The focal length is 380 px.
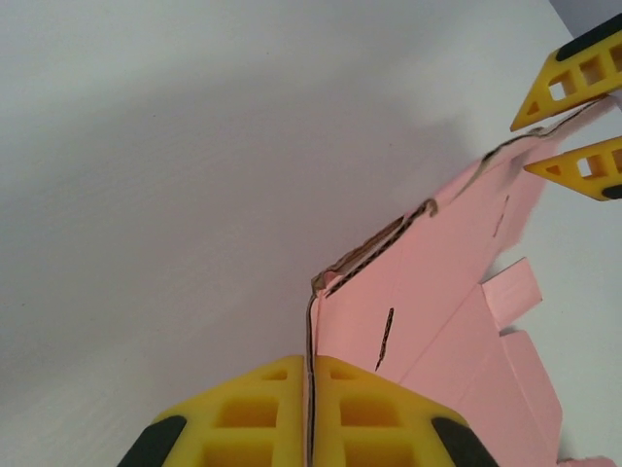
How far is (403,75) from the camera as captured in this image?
0.35m

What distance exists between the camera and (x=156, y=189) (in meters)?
0.20

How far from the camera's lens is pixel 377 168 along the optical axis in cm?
29.1

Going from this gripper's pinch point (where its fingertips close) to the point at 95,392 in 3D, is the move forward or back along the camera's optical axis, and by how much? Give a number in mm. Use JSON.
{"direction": "forward", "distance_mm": 66}

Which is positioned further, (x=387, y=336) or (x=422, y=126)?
(x=422, y=126)

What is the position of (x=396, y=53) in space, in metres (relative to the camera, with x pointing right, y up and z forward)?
(0.083, 0.168, 0.354)

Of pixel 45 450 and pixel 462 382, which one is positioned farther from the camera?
pixel 462 382

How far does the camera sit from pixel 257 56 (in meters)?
0.27

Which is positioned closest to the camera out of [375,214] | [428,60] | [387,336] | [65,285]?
[65,285]

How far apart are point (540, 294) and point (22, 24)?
1.343ft

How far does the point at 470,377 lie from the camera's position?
0.26 metres

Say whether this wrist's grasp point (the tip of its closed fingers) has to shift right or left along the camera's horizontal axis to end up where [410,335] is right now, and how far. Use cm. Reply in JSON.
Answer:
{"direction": "right", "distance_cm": 6.4}

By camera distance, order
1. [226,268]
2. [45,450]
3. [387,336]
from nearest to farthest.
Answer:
1. [45,450]
2. [226,268]
3. [387,336]

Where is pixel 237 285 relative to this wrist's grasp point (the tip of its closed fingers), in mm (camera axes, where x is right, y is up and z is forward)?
(-40, 7, 113)

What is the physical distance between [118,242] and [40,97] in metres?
0.08

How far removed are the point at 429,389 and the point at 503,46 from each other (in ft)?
1.48

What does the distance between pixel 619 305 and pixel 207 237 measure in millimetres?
451

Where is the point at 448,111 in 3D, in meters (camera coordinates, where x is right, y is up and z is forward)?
(0.137, 0.118, 0.368)

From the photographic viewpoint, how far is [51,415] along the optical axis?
150mm

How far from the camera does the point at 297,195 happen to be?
24.5cm

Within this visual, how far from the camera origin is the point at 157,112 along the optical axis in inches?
8.43

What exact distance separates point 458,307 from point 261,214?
155 mm

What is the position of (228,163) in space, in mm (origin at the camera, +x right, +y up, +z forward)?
(-47, 41, 227)

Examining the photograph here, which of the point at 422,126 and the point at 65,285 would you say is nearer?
the point at 65,285

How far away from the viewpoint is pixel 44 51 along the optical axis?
0.19 m

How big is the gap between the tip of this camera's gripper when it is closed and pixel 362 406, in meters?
0.02

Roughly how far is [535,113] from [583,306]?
272 mm
